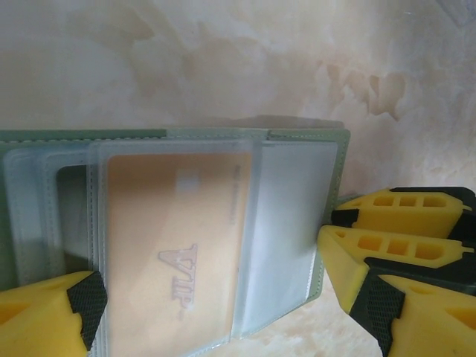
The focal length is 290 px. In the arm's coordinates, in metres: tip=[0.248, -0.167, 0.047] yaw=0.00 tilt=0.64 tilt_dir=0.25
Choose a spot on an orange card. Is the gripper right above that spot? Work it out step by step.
Orange card: pixel (179, 246)
Where the gripper would land: (192, 248)
Offset right in the image ≈ -0.005 m
Offset up in the image ≈ 0.003 m
Image right, in the arm's axes = (cos(yaw), sin(yaw)) = (cos(0.00), sin(0.00)) = (1.000, 0.000)
Image up, in the arm's axes = (-sin(yaw), cos(yaw)) = (0.000, 1.000)
Move = offset right × image right + offset up × image up = -0.005 × (1.000, 0.000) + 0.003 × (0.000, 1.000) = (-0.005, 0.003) m
New position = tip + move = (0.248, -0.167) + (-0.005, 0.003) = (0.243, -0.164) m
Length of the move = √((-0.005)² + 0.003²) = 0.006 m
Lined up (within 0.02 m)? 0.006 < 0.02, so yes
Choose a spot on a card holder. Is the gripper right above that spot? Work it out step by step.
Card holder: pixel (332, 171)
Where the gripper would land: (192, 248)
Offset right in the image ≈ 0.087 m
Offset up in the image ≈ 0.019 m
Image right, in the arm's axes = (cos(yaw), sin(yaw)) = (cos(0.00), sin(0.00)) = (1.000, 0.000)
Image up, in the arm's axes = (-sin(yaw), cos(yaw)) = (0.000, 1.000)
Move = offset right × image right + offset up × image up = 0.087 × (1.000, 0.000) + 0.019 × (0.000, 1.000) = (0.087, 0.019) m
New position = tip + move = (0.248, -0.167) + (0.087, 0.019) = (0.335, -0.148) m
Length of the move = √(0.087² + 0.019²) = 0.089 m
Lined up (within 0.02 m)? 0.089 ≥ 0.02, so no
